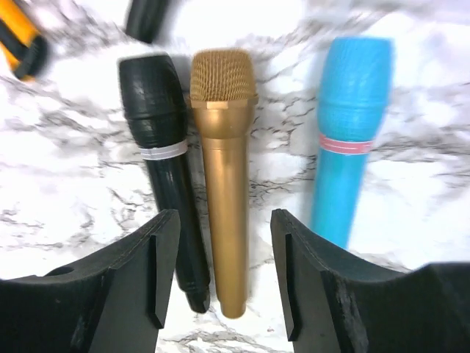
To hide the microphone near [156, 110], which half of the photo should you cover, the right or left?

Left

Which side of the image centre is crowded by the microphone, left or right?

Left

